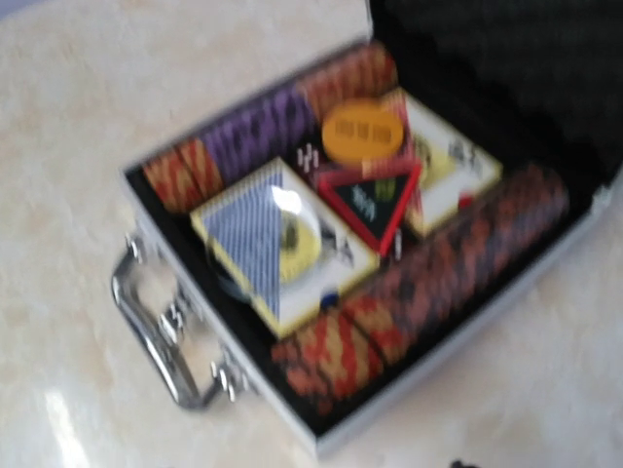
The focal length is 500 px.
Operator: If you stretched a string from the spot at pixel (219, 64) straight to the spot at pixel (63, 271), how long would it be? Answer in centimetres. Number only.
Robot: 20.4
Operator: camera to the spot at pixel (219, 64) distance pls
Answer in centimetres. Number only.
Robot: 39.0
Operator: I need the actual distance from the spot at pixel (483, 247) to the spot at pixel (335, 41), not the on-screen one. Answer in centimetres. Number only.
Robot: 23.8
